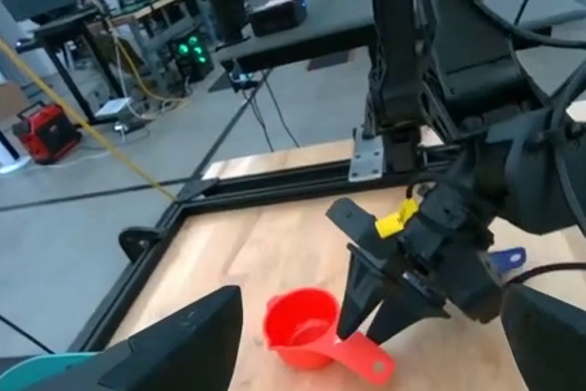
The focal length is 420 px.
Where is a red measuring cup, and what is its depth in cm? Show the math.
Location: (303, 311)
Edges: (325, 366), (337, 302)
Size in the image = √((337 − 325)² + (366 − 302)²) = 65 px
Actual size ≈ 6.1 cm
Distance = focal length × actual size / size in the image = 420 × 6.1 / 65 = 39.4 cm
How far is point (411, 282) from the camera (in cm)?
36.3
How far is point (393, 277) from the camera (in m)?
0.322
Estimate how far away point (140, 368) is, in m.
0.065
